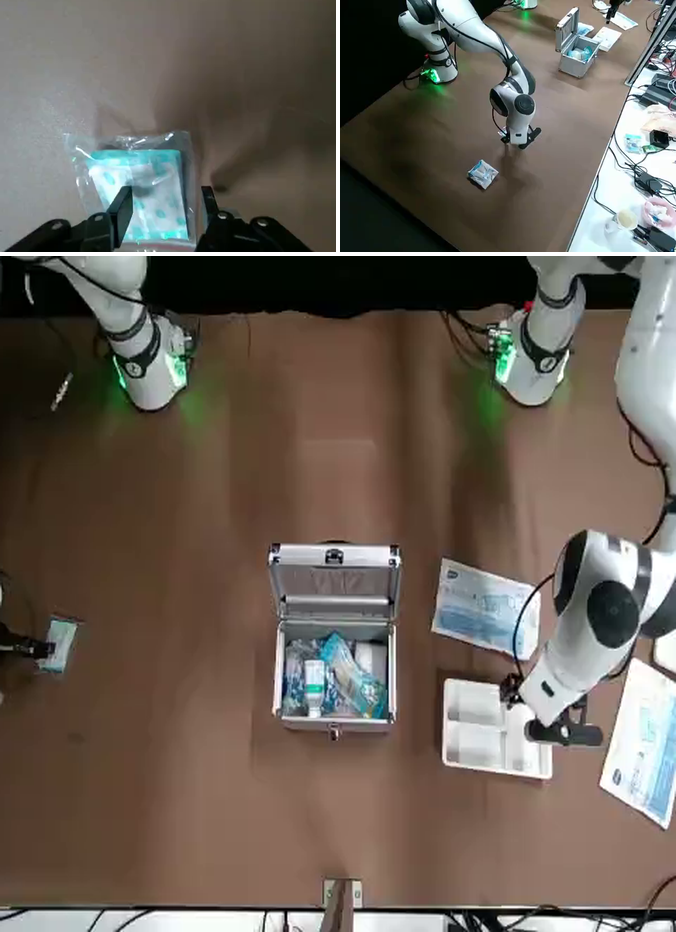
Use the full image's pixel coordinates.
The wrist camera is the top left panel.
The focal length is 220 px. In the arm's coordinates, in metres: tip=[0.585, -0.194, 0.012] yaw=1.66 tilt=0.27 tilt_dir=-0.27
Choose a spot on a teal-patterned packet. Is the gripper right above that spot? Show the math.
Teal-patterned packet: pixel (142, 193)
Going straight down, the gripper lands at: (168, 190)
Offset right in the picture ≈ -0.019 m
Offset up in the picture ≈ 0.000 m
Picture right, in the arm's axes = (cos(yaw), sin(yaw)) = (cos(1.66), sin(1.66)) = (-0.089, 0.996)
Picture up, in the arm's axes = (-sin(yaw), cos(yaw)) = (-0.996, -0.089)
Move = offset right × picture right + offset up × picture up = -0.019 × (-0.089, 0.996) + 0.000 × (-0.996, -0.089) = (0.002, -0.019) m
New position = tip + move = (0.585, -0.194) + (0.002, -0.019) = (0.587, -0.213) m
Distance to move = √(0.002² + (-0.019)²) = 0.019 m
Lined up (within 0.02 m)? 0.019 < 0.02, so yes
